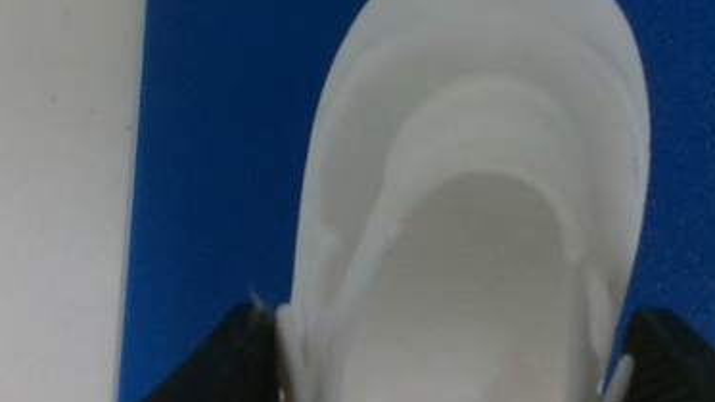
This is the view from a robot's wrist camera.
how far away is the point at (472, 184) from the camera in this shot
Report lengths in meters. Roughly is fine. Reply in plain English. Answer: From the viewpoint of this photo, the point at (472, 184) is 0.13 m away.
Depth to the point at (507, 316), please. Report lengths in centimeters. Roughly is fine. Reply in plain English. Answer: The depth of the point at (507, 316) is 14 cm.
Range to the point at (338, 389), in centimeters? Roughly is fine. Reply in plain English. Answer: The point at (338, 389) sits 14 cm from the camera.
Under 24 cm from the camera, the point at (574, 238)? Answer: Yep
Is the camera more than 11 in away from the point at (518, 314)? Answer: Nope
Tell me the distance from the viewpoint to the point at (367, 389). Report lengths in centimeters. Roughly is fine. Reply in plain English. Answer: The estimated depth of the point at (367, 389) from the camera is 14 cm.
